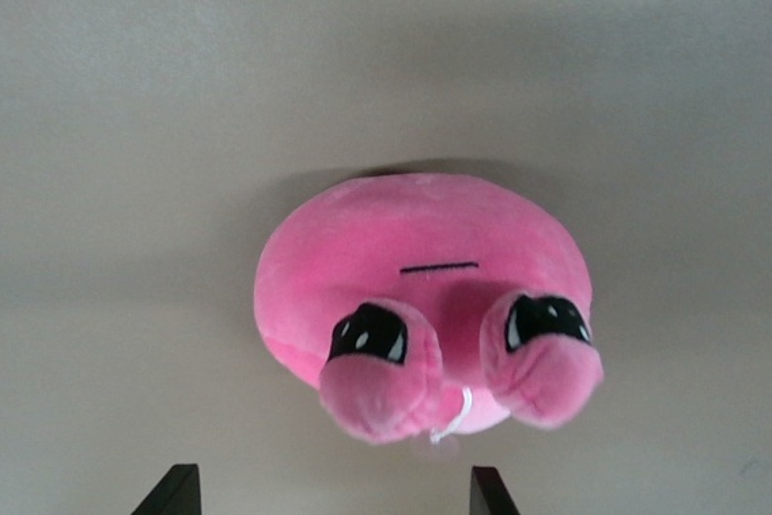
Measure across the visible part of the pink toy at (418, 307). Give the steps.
Physical span ≈ 17.8 cm
Endpoints: (259, 327), (590, 287)
Span in the image = √((590 − 259)² + (327 − 287)²) = 333 px
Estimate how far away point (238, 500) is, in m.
0.47
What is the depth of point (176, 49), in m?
0.31
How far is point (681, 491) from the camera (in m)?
0.49
